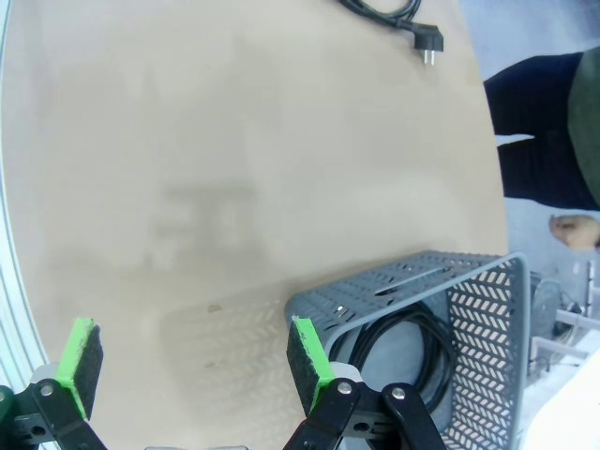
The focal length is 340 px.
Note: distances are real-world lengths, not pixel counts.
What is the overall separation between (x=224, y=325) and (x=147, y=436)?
16.1 cm

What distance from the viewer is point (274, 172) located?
319 mm

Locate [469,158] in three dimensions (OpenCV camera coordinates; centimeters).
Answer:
(21.2, -9.1, 38.4)

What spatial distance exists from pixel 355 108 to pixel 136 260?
0.264 m

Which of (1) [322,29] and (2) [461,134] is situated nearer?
(1) [322,29]

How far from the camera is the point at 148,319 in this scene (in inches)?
11.57

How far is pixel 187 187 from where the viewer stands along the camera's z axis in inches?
11.72

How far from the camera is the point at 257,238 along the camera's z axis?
31.9cm

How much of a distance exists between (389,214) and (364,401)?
281 millimetres

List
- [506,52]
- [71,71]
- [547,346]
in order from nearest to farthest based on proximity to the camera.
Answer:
[71,71], [547,346], [506,52]

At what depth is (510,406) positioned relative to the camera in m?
0.306

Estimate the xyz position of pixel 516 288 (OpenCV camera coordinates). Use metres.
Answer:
(0.216, 0.056, 0.290)

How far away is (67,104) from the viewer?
25.8 cm

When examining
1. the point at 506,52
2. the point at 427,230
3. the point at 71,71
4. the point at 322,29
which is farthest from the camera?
the point at 506,52

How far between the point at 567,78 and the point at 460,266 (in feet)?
1.663

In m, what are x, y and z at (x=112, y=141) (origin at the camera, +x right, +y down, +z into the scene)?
(-0.172, -0.083, 0.275)

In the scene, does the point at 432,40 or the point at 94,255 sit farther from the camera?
the point at 432,40

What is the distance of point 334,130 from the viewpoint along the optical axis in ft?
1.092

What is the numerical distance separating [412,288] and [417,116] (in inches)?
8.12

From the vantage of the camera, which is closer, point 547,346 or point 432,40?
point 432,40

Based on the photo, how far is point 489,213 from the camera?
40.0 cm

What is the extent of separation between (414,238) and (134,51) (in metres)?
0.356

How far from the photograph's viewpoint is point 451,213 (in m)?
0.381
